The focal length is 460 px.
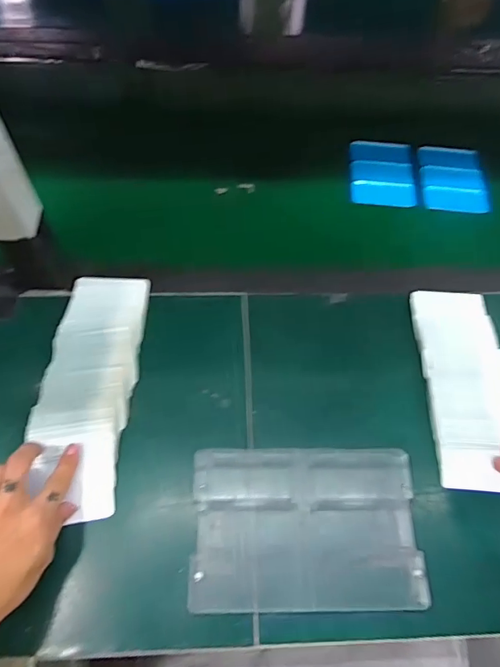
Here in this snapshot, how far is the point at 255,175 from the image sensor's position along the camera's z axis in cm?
85.6

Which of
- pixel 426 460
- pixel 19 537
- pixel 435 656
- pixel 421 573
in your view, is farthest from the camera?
pixel 435 656

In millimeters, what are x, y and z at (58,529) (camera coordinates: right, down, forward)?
(-166, 170, 396)

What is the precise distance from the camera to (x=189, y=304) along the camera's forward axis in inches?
20.44

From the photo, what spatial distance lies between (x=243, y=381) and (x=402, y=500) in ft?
0.636

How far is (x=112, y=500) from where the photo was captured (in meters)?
0.428

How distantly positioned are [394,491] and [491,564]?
119mm

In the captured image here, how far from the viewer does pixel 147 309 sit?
20.26 inches

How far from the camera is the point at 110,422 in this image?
450 millimetres

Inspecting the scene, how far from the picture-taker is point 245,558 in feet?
1.334

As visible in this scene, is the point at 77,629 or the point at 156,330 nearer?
the point at 77,629

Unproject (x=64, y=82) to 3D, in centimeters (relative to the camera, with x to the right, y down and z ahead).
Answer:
(-29.1, -39.4, 71.5)

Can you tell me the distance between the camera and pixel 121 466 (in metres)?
0.442

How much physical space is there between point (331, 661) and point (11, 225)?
627mm

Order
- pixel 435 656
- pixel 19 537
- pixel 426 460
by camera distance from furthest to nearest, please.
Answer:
1. pixel 435 656
2. pixel 426 460
3. pixel 19 537

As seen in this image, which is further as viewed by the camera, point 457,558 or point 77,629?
point 457,558

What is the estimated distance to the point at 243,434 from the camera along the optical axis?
46.8cm

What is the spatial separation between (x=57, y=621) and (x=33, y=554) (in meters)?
0.070

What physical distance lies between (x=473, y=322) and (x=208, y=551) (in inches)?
15.43

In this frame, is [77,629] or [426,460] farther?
[426,460]

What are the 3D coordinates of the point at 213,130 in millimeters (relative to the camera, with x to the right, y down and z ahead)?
(-67, -367, 825)

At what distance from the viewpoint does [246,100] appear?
80.7 centimetres

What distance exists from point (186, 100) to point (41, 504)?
2.267ft
